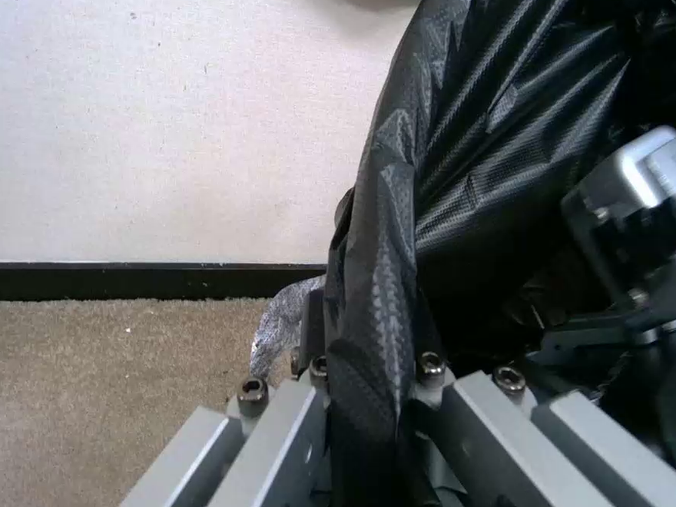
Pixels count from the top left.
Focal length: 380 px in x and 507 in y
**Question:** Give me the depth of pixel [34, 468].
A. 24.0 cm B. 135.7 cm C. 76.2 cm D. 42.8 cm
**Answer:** D

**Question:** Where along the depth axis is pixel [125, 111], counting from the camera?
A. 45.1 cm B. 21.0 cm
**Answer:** A

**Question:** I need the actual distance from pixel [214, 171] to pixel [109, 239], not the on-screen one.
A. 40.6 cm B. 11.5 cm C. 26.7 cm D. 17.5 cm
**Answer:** D

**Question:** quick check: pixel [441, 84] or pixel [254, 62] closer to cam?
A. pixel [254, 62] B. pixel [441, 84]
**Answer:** B

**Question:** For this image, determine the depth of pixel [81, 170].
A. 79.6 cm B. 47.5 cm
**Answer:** B

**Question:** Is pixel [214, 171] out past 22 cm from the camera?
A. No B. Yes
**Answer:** B

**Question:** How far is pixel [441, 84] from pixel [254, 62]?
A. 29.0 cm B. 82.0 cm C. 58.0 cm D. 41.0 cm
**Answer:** D

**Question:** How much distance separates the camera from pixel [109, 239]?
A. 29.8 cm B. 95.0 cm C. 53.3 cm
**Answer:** C

